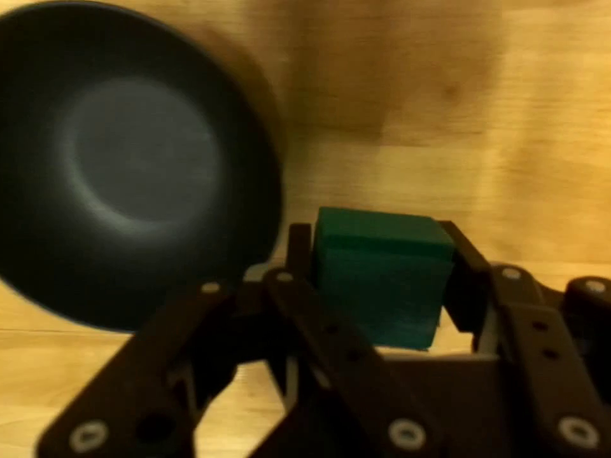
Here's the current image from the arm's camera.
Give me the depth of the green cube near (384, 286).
0.145 meters

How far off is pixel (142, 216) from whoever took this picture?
0.282 meters

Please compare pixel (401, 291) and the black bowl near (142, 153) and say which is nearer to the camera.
pixel (401, 291)

